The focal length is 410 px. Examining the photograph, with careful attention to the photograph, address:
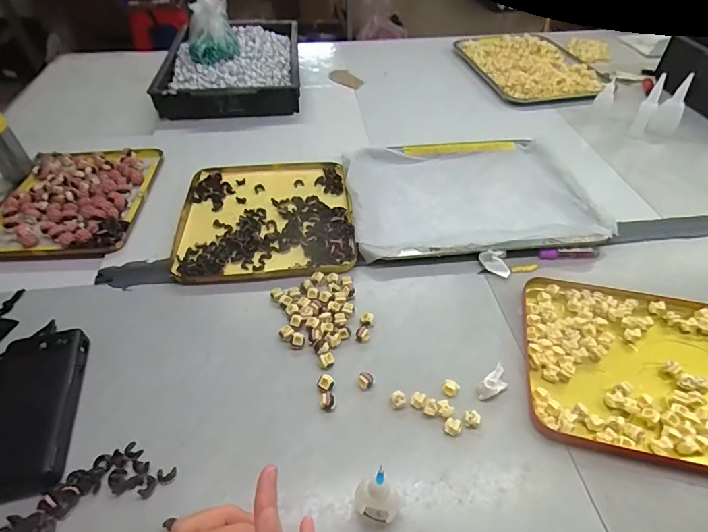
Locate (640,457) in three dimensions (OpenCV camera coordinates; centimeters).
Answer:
(26.2, 17.5, 38.0)

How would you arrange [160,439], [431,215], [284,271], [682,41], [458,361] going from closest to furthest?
[160,439]
[458,361]
[284,271]
[431,215]
[682,41]

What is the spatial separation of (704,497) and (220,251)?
21.94 inches

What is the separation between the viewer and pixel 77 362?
0.42 meters

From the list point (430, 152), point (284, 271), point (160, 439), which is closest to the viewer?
point (160, 439)

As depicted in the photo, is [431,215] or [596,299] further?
[431,215]

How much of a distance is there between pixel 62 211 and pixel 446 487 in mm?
613

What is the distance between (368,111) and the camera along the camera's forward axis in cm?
83.4

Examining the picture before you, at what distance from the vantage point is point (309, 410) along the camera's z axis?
1.344 ft

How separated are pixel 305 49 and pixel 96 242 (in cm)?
75.6

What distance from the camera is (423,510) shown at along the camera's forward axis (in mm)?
350

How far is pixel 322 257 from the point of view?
1.751 ft

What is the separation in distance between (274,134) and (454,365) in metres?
0.54

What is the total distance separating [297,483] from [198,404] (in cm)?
12.5

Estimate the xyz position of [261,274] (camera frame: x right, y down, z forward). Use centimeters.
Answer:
(-11.5, 1.1, 52.0)

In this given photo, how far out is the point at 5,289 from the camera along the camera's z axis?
1.670 ft

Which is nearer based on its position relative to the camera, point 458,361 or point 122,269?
point 458,361

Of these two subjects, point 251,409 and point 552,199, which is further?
point 552,199

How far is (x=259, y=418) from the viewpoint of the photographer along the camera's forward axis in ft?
1.33

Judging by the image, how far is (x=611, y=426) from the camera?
1.274 feet

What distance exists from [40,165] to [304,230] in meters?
0.45

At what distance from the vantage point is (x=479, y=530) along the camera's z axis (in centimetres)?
33.9

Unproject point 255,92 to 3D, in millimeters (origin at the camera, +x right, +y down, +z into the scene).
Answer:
(-179, -314, 750)
